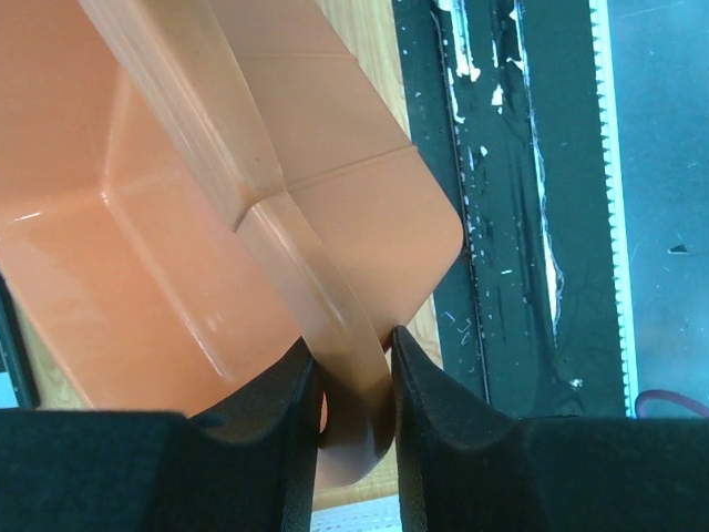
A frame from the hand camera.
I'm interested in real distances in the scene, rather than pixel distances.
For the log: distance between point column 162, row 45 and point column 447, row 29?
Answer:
35.0 cm
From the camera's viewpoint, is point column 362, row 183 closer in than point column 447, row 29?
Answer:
yes
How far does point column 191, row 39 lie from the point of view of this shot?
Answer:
9.9 cm
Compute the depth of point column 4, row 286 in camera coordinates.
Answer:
44.7 cm
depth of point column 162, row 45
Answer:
9.6 cm
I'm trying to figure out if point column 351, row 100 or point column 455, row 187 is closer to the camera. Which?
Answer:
point column 351, row 100
